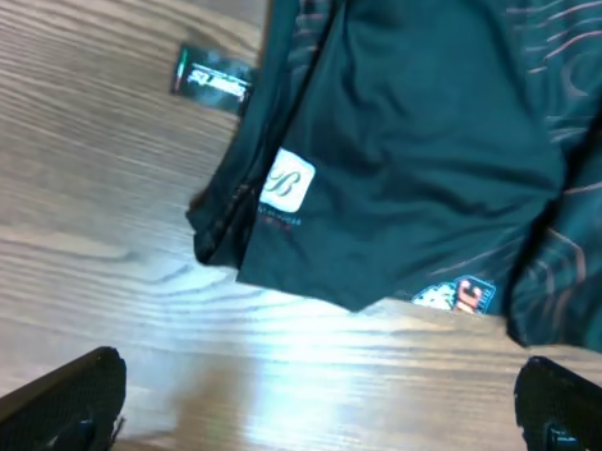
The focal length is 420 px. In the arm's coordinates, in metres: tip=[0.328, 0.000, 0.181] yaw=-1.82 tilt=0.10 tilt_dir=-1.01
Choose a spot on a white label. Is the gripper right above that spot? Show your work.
White label: pixel (292, 171)
Spot straight below the gripper: (302, 176)
Error right in the image ≈ -0.007 m
Error up in the image ≈ 0.002 m
Image right, in the arm's axes = (cos(yaw), sin(yaw)) = (cos(-1.82), sin(-1.82)) = (-0.247, -0.969)
Image up, in the arm's axes = (-sin(yaw), cos(yaw)) = (0.969, -0.247)
Move = error right × image right + error up × image up = -0.007 × (-0.247, -0.969) + 0.002 × (0.969, -0.247) = (0.004, 0.006) m
Goal = tip + move = (0.328, 0.000) + (0.004, 0.006) = (0.332, 0.006) m
Length of the move = √(0.004² + 0.006²) = 0.007 m
Lined up (within 0.02 m)? 0.007 < 0.02, so yes
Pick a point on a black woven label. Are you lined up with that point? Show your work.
Black woven label: pixel (212, 78)
Spot straight below the gripper: (302, 176)
Error right in the image ≈ -0.052 m
Error up in the image ≈ 0.055 m
Image right, in the arm's axes = (cos(yaw), sin(yaw)) = (cos(-1.82), sin(-1.82)) = (-0.247, -0.969)
Image up, in the arm's axes = (-sin(yaw), cos(yaw)) = (0.969, -0.247)
Move = error right × image right + error up × image up = -0.052 × (-0.247, -0.969) + 0.055 × (0.969, -0.247) = (0.066, 0.037) m
Goal = tip + move = (0.328, 0.000) + (0.066, 0.037) = (0.394, 0.037) m
Length of the move = √(0.066² + 0.037²) = 0.076 m
Lined up (within 0.02 m)? 0.076 ≥ 0.02, so no
